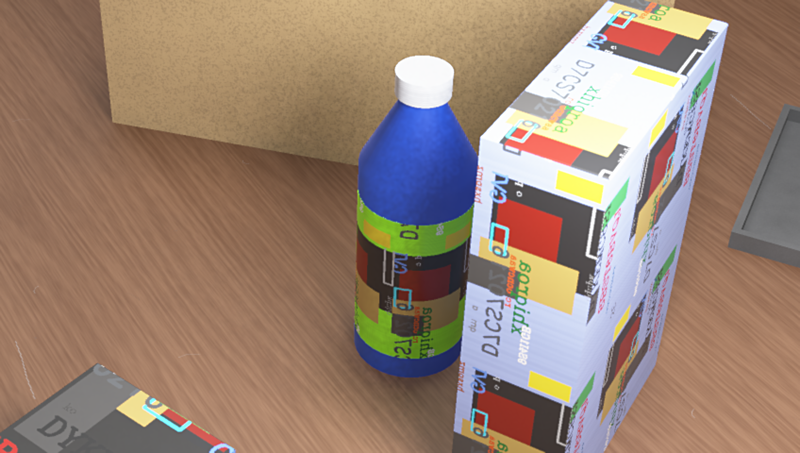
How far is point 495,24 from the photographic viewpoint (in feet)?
2.817

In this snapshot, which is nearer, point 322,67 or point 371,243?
point 371,243

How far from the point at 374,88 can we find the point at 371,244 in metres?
0.199

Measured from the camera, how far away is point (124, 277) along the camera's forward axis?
0.846m

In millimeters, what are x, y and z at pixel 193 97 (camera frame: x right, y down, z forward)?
(-145, -91, 951)

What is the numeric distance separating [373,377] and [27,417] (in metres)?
0.206

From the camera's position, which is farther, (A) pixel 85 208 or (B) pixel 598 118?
(A) pixel 85 208

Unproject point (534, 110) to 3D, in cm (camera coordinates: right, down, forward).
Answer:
(5.9, -5.0, 59.1)

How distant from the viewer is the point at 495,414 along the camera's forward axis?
0.662 m

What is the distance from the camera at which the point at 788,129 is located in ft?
3.296

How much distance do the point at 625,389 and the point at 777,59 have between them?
45.5 centimetres

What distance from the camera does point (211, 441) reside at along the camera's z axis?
65.7cm

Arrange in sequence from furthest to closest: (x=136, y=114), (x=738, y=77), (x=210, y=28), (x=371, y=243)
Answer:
(x=738, y=77) > (x=136, y=114) > (x=210, y=28) > (x=371, y=243)

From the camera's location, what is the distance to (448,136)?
0.706 m

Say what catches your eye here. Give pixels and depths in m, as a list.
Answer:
- bottle (414, 227): 0.718 m

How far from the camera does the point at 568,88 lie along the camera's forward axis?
60.7 centimetres

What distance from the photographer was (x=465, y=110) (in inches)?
35.55

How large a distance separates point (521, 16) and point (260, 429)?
1.004 ft
